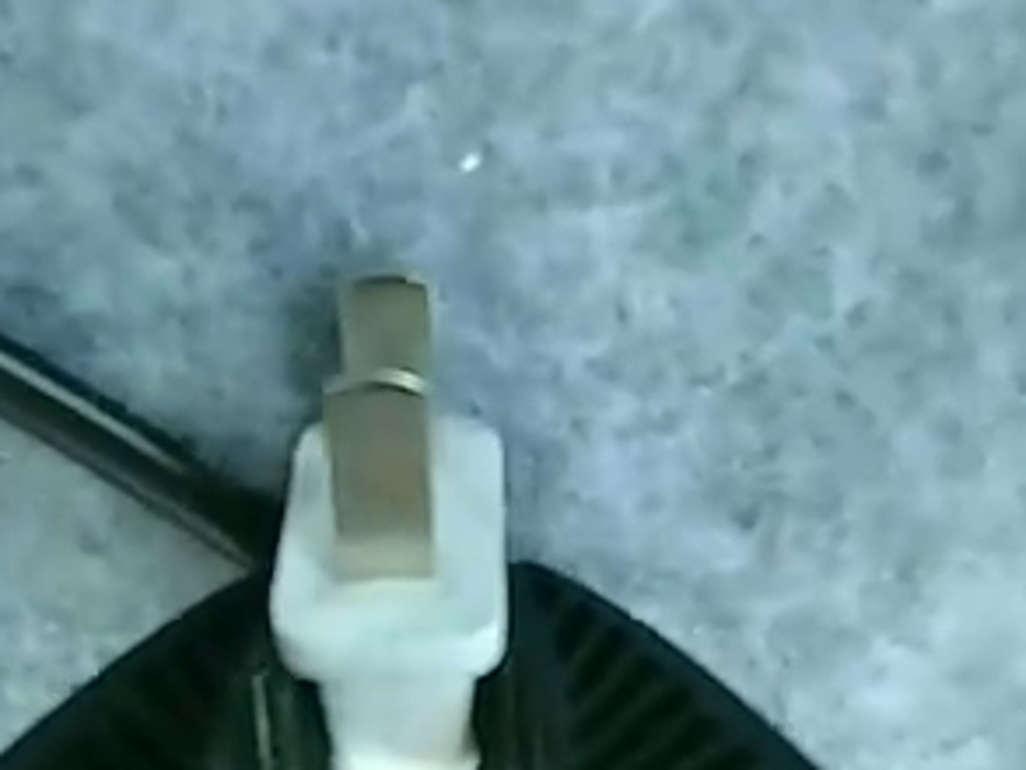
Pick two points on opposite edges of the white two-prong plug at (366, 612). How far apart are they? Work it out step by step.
True span: about 1.6 cm
Edge pixels: (271, 612), (505, 612)
Span in pixels = 505 - 271 = 234 px
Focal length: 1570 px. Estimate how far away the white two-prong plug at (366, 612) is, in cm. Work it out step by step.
Distance from the camera = focal length * true span / span in pixels = 1570 * 1.6 / 234 = 10.7 cm
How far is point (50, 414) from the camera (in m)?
0.124
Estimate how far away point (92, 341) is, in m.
0.128
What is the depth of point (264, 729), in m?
0.113
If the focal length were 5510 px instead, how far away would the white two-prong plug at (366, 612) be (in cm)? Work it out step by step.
Distance from the camera = focal length * true span / span in pixels = 5510 * 1.6 / 234 = 37.7 cm
